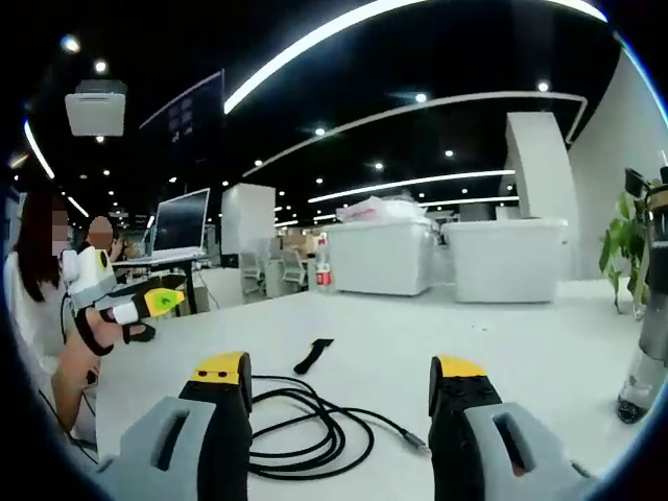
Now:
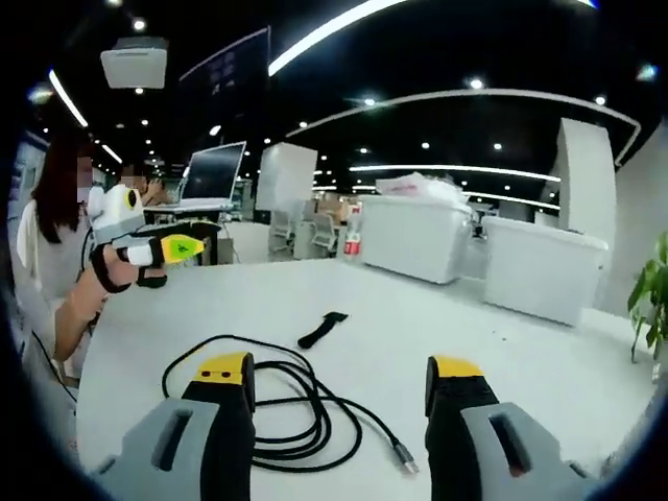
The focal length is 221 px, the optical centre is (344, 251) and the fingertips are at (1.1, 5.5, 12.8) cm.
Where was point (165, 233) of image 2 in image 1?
[144, 288]
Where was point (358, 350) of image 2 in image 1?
[352, 368]
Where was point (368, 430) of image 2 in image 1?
[378, 429]
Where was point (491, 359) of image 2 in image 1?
[475, 351]
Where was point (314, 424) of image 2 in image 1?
[327, 435]
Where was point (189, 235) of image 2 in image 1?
[167, 287]
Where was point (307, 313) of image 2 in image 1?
[296, 342]
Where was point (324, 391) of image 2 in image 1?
[329, 406]
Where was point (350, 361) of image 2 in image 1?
[345, 377]
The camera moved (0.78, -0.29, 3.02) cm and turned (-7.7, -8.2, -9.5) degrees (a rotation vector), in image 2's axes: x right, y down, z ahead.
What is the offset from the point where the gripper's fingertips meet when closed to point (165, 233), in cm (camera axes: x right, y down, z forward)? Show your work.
In image 1: (144, 288)
Lens distortion: too large to triangulate
Estimated depth ≈ 21.3 cm
Right of the camera ≈ -23.0 cm
Down from the camera ≈ -2.3 cm
From the fingertips = (right, down, depth) - fingertips = (-23.0, -2.3, 21.3) - (1.1, 5.5, 12.8) = (-24.1, -7.8, 8.5) cm
If I closed now, would that point be between the fingertips? no
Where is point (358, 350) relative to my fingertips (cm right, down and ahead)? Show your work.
In image 1: (352, 368)
Lens distortion: too large to triangulate
Estimated depth ≈ 27.9 cm
Right of the camera ≈ 1.9 cm
Down from the camera ≈ 13.5 cm
From the fingertips = (right, down, depth) - fingertips = (1.9, 13.5, 27.9) - (1.1, 5.5, 12.8) = (0.8, 8.0, 15.1) cm
If I closed now, would that point be between the fingertips? no
